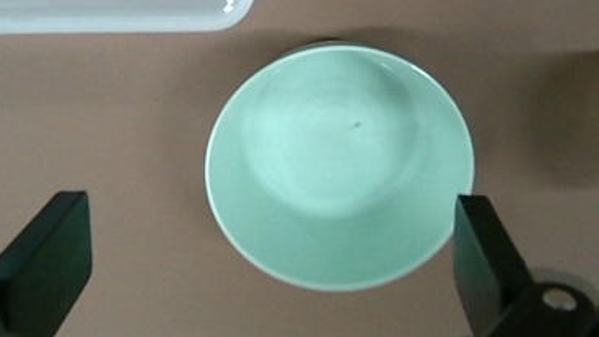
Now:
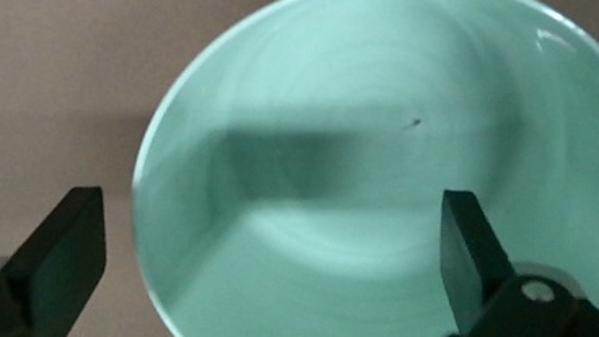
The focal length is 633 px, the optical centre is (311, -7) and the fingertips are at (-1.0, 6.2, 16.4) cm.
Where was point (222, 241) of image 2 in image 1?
[251, 196]
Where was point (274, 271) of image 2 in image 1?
[278, 212]
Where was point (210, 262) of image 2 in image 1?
[246, 207]
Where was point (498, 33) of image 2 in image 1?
[401, 75]
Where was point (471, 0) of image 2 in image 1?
[384, 57]
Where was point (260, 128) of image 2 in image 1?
[268, 130]
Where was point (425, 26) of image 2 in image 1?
[361, 70]
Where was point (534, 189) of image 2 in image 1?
[424, 162]
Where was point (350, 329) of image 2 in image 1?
[323, 242]
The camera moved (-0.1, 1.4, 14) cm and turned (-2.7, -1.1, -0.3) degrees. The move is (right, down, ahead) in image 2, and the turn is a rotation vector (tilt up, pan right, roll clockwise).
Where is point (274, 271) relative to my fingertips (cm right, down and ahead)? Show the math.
Same point in image 1: (278, 212)
Lens distortion: small
With the camera's turn undone = (278, 212) rotated by (2.7, 1.1, 0.3) degrees = (290, 179)
Parallax in y = 179 - 271 = -92 px
Pixels from centre = 179 - (-7) = 186 px
Depth = (focal length * move down - pixels from centre * move ahead) / parallax = (633 * 1.4 - 186 * 14) / (-92) = (886.2 - 2604) / (-92) = -1717.8 / (-92) = 18.7 cm
Right of the camera = (x - centre x) * depth / focal length = (274 - 311) * 18.7 / 633 = -1.1 cm
Down from the camera = (y - centre y) * depth / focal length = (271 - (-7)) * 18.7 / 633 = 8.2 cm
Offset = (right, down, depth) - fingertips = (-1.1, 8.2, 18.7) - (-1.0, 6.2, 16.4) = (-0.1, 2.0, 2.3) cm
Is that point where the fingertips would close? no
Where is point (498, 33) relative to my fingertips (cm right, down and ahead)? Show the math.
Same point in image 1: (401, 75)
Lens distortion: small
With the camera's turn undone = (401, 75) rotated by (2.7, 1.1, 0.3) degrees = (413, 46)
Parallax in x = 413 - 498 = -85 px
Pixels from centre = 413 - 311 = 102 px
Depth = (focal length * move right - pixels from centre * move ahead) / parallax = (633 * (-0.1) - 102 * 14) / (-85) = (-63.3 - 1428) / (-85) = -1491.3 / (-85) = 17.5 cm
Right of the camera = (x - centre x) * depth / focal length = (498 - 311) * 17.5 / 633 = 5.2 cm
Down from the camera = (y - centre y) * depth / focal length = (33 - (-7)) * 17.5 / 633 = 1.1 cm
Offset = (right, down, depth) - fingertips = (5.2, 1.1, 17.5) - (-1.0, 6.2, 16.4) = (6.2, -5.1, 1.1) cm
Is that point where the fingertips would close? no
